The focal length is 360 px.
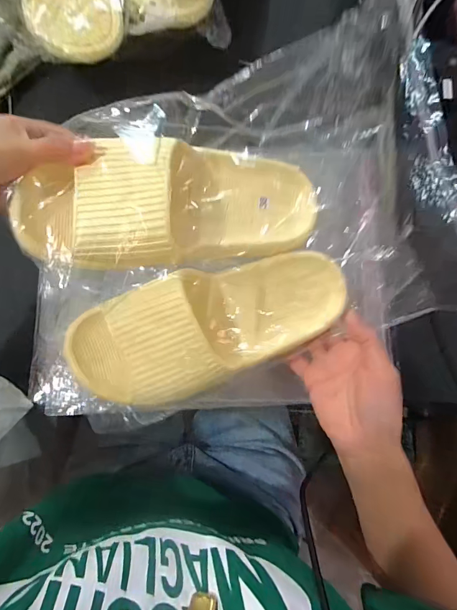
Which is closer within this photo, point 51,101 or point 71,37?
point 71,37

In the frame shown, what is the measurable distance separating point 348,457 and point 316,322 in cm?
11.7

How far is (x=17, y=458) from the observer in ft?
1.55

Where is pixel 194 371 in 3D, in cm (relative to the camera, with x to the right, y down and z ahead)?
(-2.9, 5.7, 29.2)

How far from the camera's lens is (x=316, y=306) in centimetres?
33.8

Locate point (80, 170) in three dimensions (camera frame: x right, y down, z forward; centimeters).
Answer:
(-11.4, -10.1, 27.2)

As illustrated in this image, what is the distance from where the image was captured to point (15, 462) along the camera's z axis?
0.46 m

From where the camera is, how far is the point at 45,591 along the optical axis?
0.21m

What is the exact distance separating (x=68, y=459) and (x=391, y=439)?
49.0 cm

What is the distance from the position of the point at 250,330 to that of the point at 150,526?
0.20 metres

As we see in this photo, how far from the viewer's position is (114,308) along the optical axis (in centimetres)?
29.4

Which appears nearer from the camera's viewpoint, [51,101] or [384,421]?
[384,421]

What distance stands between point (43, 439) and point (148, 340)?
0.38 meters

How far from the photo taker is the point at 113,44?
1.308ft

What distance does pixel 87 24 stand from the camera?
0.39 m

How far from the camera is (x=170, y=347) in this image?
11.22 inches

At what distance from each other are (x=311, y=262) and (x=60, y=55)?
0.34 m

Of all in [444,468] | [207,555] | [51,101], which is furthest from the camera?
[444,468]

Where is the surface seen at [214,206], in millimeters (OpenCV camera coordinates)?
(-14, -84, 322)

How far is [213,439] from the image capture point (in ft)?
1.89

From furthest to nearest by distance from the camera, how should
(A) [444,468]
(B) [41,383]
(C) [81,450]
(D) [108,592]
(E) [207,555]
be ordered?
(A) [444,468] > (C) [81,450] > (B) [41,383] > (E) [207,555] > (D) [108,592]

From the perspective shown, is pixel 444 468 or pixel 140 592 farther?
pixel 444 468

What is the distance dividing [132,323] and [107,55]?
0.31 m
